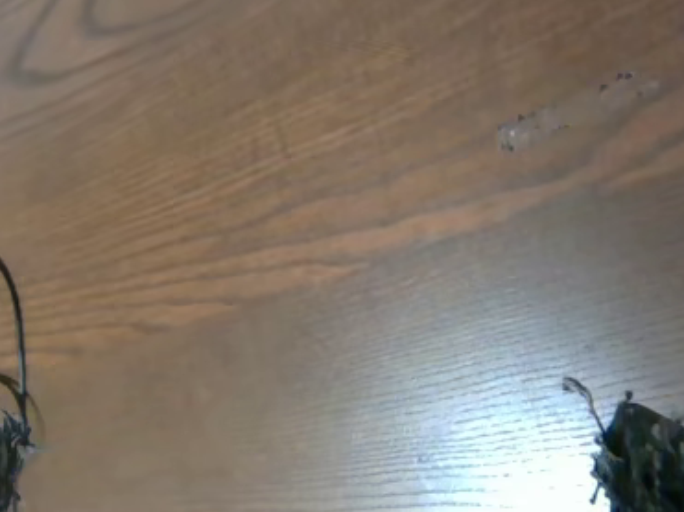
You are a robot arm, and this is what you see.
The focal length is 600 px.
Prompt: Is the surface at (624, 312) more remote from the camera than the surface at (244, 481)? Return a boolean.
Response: false

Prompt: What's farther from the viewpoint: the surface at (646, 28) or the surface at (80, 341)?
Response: the surface at (80, 341)

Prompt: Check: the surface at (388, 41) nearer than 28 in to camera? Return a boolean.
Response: true

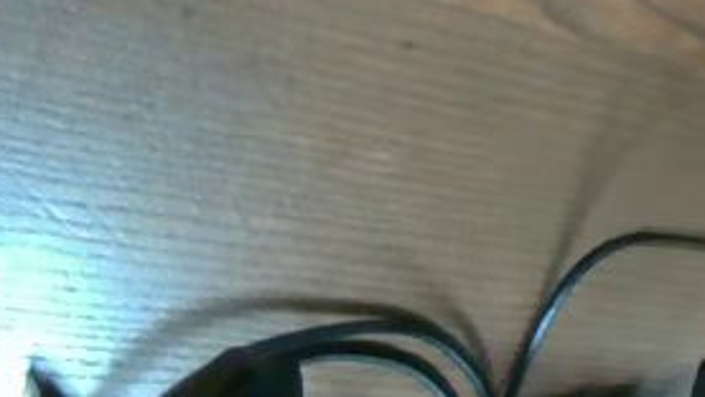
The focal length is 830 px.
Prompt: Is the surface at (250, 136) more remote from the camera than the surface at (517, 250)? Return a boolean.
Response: false

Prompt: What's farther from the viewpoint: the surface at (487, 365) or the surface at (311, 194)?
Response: the surface at (487, 365)

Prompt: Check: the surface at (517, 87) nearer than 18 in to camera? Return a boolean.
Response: true

